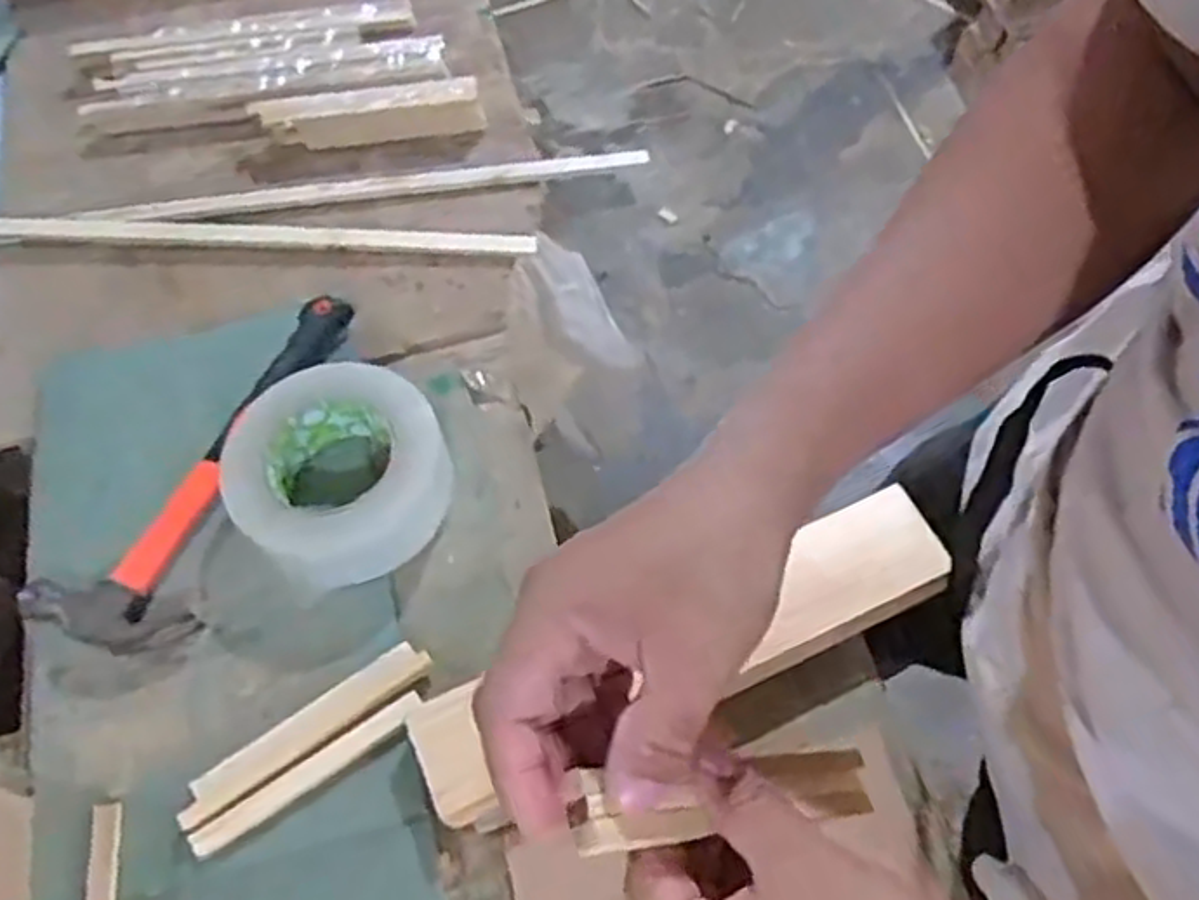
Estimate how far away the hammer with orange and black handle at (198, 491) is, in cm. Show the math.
Edge pixels: (352, 304), (40, 620)
Actual size ~ 28.9 cm
Apparent size = sqrt((352 - 40)**2 + (620 - 304)**2) = 444 px
Focal length ~ 1030 px
Depth = focal length * actual size / apparent size = 1030 * 28.9 / 444 = 67.0 cm
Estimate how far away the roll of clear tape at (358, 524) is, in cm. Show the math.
Edge pixels: (219, 475), (454, 475)
Actual size ~ 14.4 cm
Apparent size = 454 - 219 = 235 px
Depth = focal length * actual size / apparent size = 1030 * 14.4 / 235 = 63.1 cm
